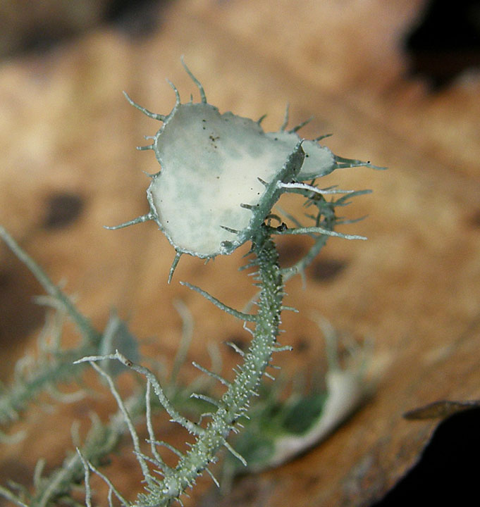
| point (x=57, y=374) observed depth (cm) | 7 |
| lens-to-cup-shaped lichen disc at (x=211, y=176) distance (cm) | 5 |
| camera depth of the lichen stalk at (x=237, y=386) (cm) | 5 |
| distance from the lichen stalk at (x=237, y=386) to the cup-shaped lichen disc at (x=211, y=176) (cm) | 1 |
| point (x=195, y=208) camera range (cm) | 5 |
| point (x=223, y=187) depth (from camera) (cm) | 5 |
